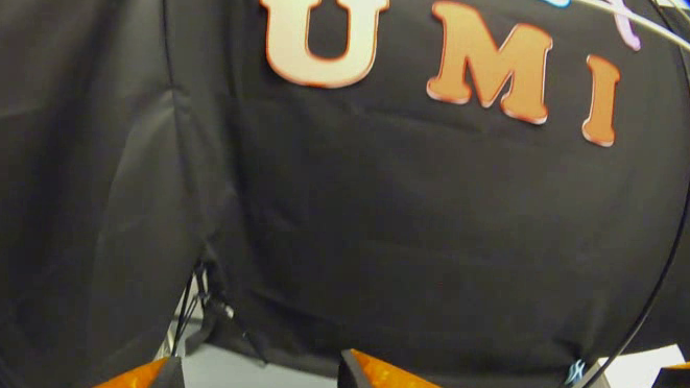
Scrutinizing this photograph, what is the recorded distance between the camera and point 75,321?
0.526 m

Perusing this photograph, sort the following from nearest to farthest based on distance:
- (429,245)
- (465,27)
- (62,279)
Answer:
(62,279), (465,27), (429,245)

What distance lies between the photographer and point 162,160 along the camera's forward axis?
31.83 inches

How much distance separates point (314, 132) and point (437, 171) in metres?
0.357

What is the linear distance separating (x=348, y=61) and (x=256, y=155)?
1.347 ft

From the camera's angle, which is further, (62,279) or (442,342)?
(442,342)

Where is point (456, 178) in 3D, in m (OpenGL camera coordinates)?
(0.315, 0.049, -0.896)

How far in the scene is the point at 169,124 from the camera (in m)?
0.819

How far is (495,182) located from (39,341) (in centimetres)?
122.2

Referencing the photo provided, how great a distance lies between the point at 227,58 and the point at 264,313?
993 mm

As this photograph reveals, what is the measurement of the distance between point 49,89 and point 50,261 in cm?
41.3

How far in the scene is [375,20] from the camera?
31.03 inches

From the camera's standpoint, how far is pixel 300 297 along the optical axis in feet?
3.500

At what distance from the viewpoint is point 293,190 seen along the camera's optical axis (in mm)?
959

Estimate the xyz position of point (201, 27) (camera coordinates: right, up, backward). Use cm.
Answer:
(-37.6, 56.1, -79.2)

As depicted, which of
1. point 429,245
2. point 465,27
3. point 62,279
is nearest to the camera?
point 62,279

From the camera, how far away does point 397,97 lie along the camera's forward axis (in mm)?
848

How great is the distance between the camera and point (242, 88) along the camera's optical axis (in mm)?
904

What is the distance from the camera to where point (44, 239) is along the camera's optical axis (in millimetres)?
458

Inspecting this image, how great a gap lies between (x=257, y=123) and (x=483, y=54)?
0.693m

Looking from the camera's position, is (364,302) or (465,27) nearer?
(465,27)

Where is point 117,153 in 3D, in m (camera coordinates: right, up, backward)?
(-0.543, 0.121, -0.668)
